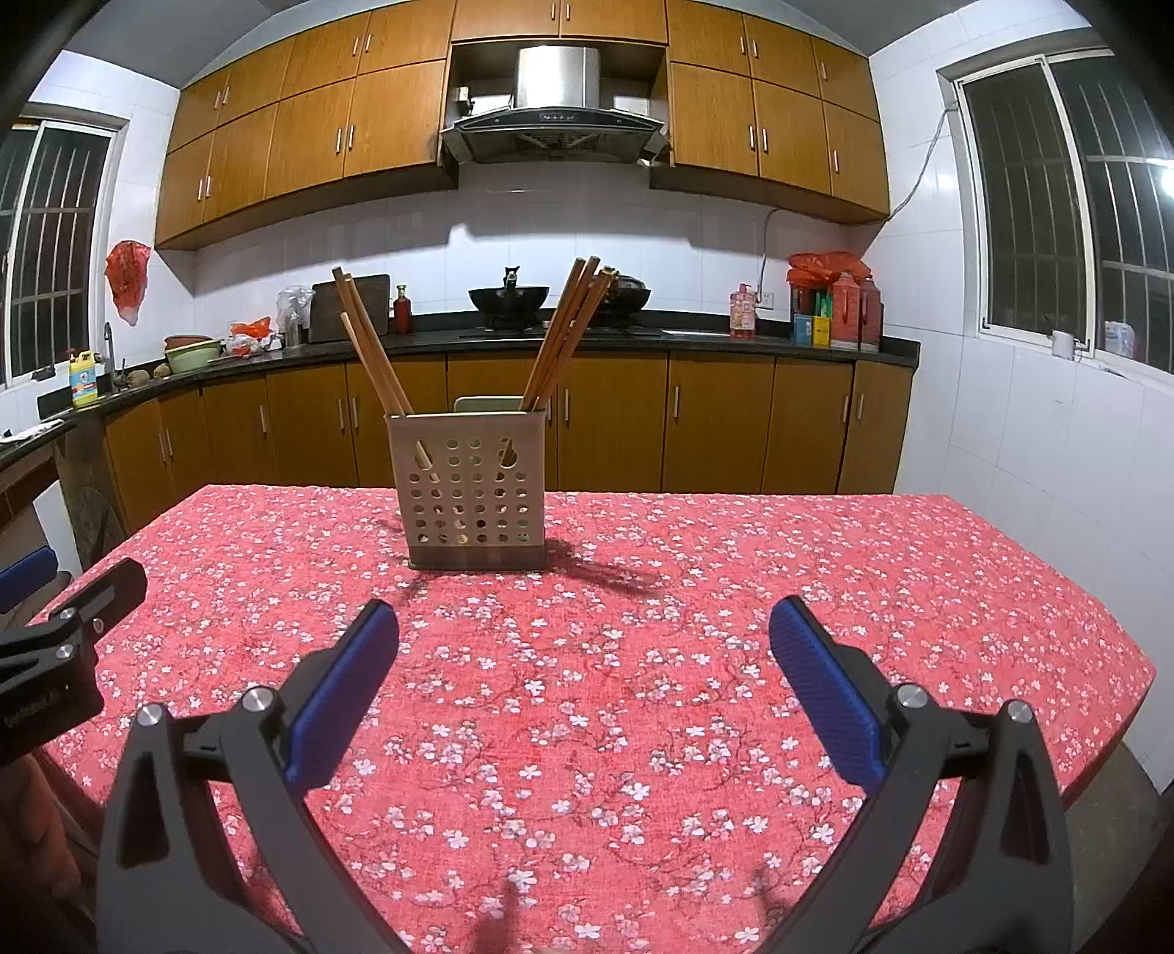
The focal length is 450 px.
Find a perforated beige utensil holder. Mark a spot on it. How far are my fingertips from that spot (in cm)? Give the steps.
Where the fingertips would meet: at (589, 603), depth ≈ 12.9 cm
Perforated beige utensil holder: at (470, 511), depth ≈ 38.0 cm
Ahead = object depth − fingertip depth = 38.0 − 12.9 = 25.1 cm
Right of the fingertips ≈ -10.0 cm
Down from the fingertips ≈ -0.8 cm
Total distance = √(ahead² + right² + down²) = √(25.1² + (-10.0)² + (-0.8)²) = 27.0 cm
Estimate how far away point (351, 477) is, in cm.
156.2
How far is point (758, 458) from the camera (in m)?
1.679
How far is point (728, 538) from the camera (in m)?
0.465
